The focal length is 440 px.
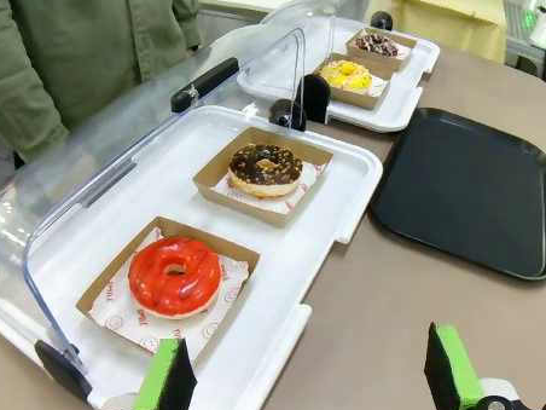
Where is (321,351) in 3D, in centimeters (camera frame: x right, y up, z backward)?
(4.7, -14.0, -40.2)

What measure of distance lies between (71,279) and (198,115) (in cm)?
34.5

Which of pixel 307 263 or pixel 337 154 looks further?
pixel 337 154

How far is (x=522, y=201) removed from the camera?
22.87 inches

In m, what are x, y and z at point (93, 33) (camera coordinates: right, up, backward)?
(-0.253, 0.242, -0.550)

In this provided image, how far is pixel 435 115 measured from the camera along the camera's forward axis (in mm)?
734

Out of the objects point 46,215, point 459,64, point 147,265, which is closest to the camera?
point 46,215

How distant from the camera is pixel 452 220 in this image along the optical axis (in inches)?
21.34

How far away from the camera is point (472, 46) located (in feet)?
4.575

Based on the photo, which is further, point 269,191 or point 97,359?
point 269,191

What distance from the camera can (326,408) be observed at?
0.358 m

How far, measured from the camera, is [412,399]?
1.188ft

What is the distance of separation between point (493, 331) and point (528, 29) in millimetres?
1747

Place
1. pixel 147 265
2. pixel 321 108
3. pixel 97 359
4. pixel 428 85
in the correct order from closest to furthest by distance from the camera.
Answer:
pixel 97 359
pixel 147 265
pixel 321 108
pixel 428 85

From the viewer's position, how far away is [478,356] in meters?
0.394

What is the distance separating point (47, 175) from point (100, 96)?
1.190 ft

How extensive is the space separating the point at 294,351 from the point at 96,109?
45.9 centimetres

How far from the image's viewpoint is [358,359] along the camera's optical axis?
15.55 inches

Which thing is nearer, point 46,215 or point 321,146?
point 46,215

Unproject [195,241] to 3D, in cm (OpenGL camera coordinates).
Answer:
(-8.2, -3.8, -45.5)

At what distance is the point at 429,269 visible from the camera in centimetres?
48.1

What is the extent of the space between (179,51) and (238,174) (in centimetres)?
30.7

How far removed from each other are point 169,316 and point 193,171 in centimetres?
24.7
